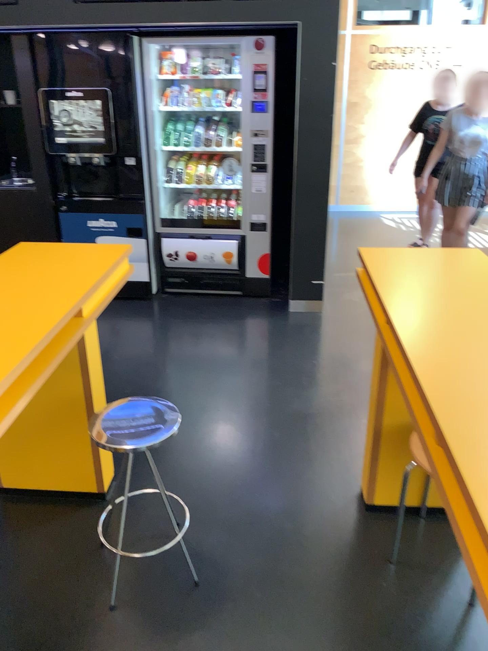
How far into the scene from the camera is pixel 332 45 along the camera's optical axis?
3318mm

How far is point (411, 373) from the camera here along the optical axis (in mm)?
1339

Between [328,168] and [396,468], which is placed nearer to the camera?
[396,468]

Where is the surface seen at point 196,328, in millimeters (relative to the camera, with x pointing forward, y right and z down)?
(3732, -326, 67)

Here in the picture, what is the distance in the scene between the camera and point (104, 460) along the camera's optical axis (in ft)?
6.98

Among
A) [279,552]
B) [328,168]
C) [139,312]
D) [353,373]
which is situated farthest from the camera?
[139,312]

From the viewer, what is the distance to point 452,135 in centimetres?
405

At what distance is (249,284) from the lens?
4297 millimetres

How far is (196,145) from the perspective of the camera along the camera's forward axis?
4.09 metres

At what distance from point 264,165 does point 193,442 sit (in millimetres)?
2175

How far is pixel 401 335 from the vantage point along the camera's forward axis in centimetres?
153

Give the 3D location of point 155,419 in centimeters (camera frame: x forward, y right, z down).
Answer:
(166, -27, 31)

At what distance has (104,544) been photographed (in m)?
1.77

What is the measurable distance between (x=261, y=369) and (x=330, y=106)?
172 centimetres

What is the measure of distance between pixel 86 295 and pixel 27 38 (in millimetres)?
2481

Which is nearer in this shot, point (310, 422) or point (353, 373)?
point (310, 422)

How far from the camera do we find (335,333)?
3662mm

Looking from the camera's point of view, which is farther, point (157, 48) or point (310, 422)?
point (157, 48)

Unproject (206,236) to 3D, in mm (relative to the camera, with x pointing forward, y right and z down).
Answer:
(4090, -280, -618)

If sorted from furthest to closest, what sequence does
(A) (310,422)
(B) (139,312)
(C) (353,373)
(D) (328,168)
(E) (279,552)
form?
(B) (139,312), (D) (328,168), (C) (353,373), (A) (310,422), (E) (279,552)

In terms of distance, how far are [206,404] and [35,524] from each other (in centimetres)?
103

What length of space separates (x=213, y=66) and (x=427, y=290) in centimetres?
267

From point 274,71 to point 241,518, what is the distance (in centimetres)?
303
